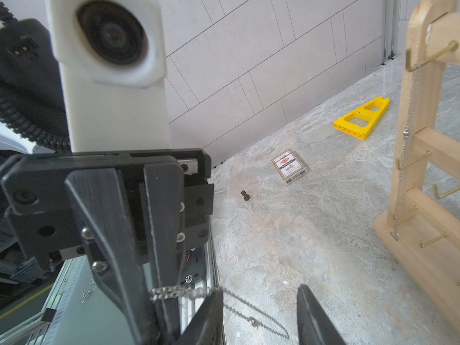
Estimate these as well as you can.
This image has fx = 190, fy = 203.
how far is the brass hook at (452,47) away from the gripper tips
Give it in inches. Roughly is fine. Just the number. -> 7
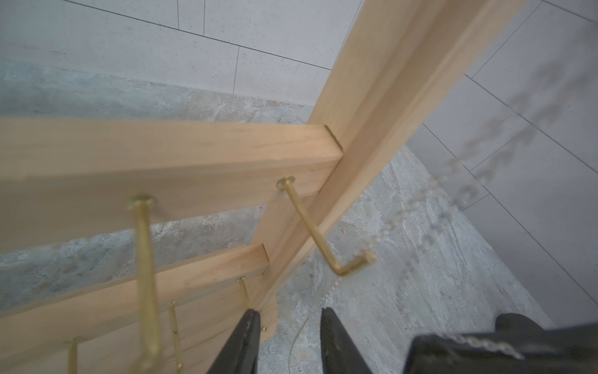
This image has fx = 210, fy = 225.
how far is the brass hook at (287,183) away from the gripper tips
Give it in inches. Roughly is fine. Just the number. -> 2
